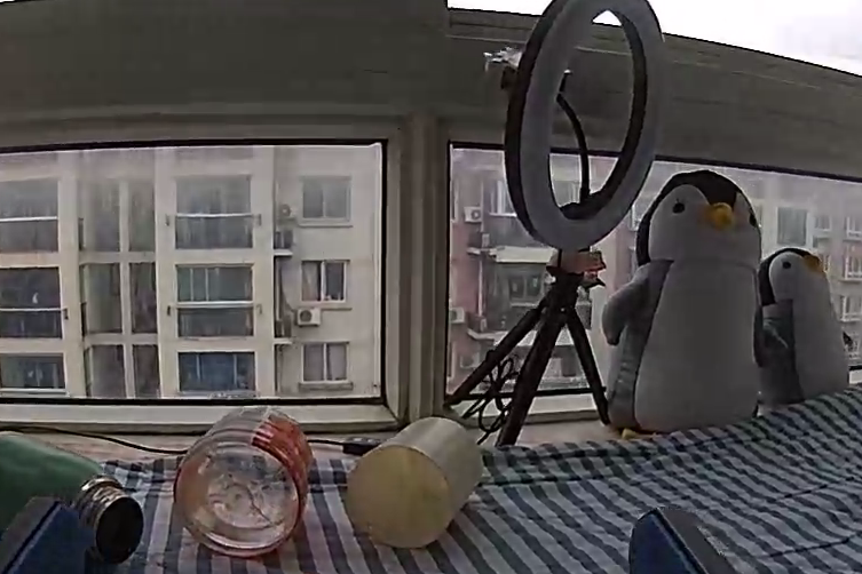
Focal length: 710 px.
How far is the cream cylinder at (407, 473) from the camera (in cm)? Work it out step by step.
True span ≈ 6.7 cm
Edge pixels: (374, 449), (457, 509)
Apparent span = √((457 − 374)² + (509 − 449)²) = 102 px
Depth = focal length × true span ÷ apparent span = 710 × 6.7 ÷ 102 = 46.6 cm
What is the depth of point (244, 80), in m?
0.67
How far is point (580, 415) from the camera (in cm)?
76.9
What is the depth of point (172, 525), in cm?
47.2
